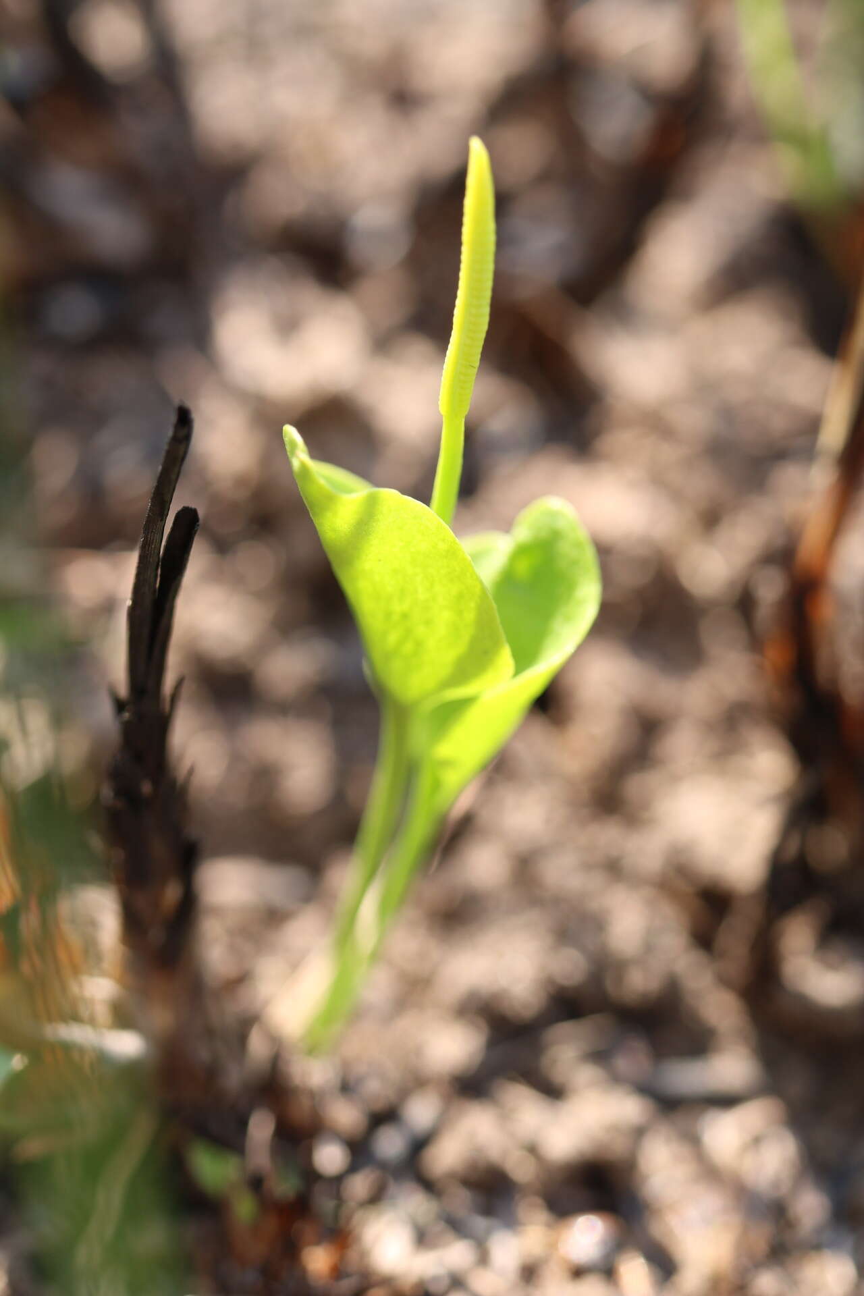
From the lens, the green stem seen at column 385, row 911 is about 11.5 cm away.
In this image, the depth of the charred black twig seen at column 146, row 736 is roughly 9.4 cm.
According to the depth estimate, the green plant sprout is 9.5 cm from the camera.
